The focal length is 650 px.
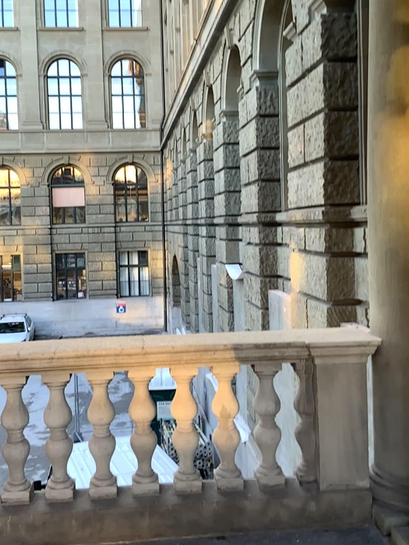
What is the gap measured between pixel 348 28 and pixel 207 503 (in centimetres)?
268

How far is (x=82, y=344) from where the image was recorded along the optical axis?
3.37 m

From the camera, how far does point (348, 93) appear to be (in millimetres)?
3608

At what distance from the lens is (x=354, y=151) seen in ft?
11.9

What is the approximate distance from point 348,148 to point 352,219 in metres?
0.39

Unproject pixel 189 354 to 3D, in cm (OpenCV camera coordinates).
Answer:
(-8, 42, 342)

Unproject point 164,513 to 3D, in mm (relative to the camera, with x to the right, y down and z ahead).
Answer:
(-208, 1248, 3460)

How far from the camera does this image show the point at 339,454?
355 centimetres

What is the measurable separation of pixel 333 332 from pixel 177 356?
2.77 feet

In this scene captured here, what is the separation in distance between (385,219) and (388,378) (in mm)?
873

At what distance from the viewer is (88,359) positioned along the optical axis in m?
3.36

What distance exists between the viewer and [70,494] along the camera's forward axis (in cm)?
344

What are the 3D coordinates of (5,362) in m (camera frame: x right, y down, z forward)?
(-1.02, 0.46, 3.32)

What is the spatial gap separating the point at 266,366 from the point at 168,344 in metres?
0.54

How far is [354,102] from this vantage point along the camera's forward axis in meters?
3.58

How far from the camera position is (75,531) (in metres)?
3.36

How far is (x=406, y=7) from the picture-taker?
3390 mm
